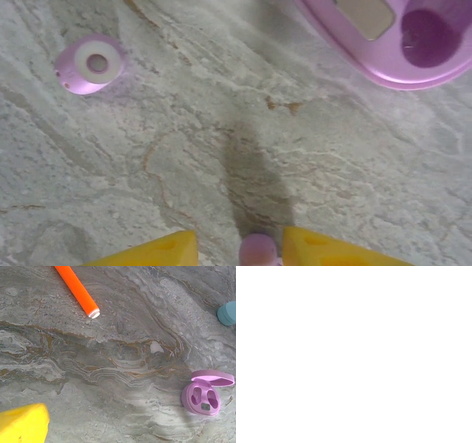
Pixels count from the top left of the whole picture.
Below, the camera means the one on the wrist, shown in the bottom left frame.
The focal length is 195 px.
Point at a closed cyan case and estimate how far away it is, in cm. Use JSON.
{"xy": [231, 313], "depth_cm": 34.7}
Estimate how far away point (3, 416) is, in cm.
7.7
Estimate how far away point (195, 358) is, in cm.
29.9
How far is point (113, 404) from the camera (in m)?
0.212
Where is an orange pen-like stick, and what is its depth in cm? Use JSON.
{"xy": [67, 272], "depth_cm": 22.7}
